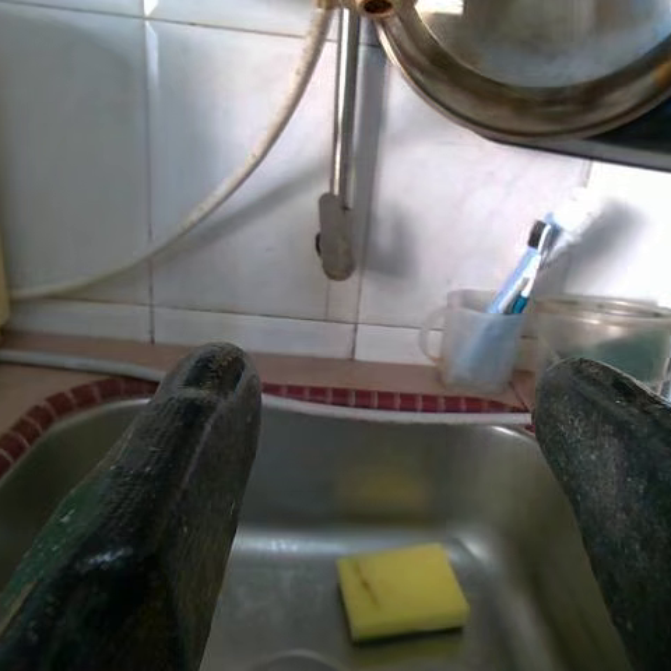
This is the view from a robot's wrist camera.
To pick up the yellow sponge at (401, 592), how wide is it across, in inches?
2.8 inches.
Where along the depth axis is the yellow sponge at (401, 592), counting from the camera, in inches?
17.9 inches.
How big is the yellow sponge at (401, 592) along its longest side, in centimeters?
10.0 centimeters.
